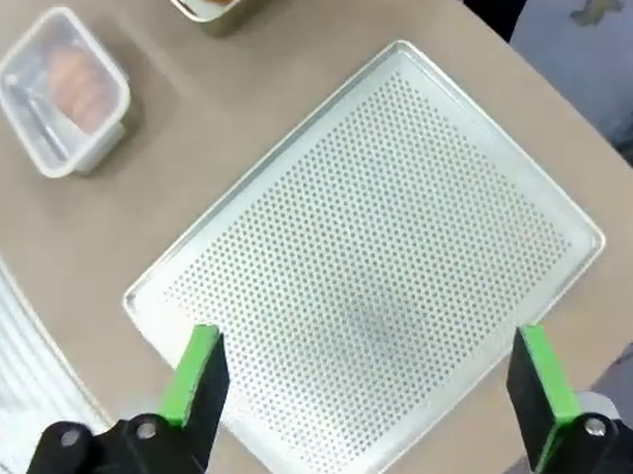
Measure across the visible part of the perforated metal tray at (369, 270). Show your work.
Real span ≈ 30.6 cm
Opposite edges: (257, 167), (471, 388)
Span in pixels = √((471 - 257)² + (388 - 167)²) = 308 px
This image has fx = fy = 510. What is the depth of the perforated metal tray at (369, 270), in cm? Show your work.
Depth = focal length · real span / span in pixels = 510 · 30.6 / 308 = 50.7 cm
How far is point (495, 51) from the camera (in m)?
0.523
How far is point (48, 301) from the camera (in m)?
0.490
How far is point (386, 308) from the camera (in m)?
0.480
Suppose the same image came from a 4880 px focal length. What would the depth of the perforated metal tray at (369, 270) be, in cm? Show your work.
Depth = focal length · real span / span in pixels = 4880 · 30.6 / 308 = 484.8 cm
